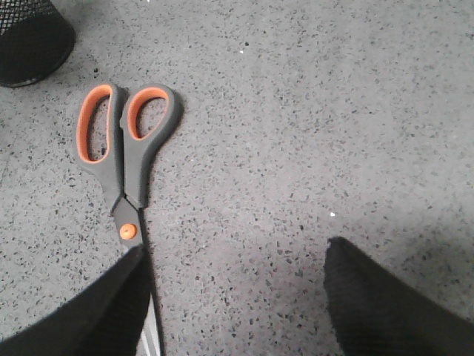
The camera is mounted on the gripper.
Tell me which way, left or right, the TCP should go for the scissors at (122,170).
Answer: left
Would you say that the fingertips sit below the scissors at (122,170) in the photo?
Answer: Yes.
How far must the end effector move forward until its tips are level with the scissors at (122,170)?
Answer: Approximately 0.132 metres.
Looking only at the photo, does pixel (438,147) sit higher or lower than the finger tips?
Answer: Higher.
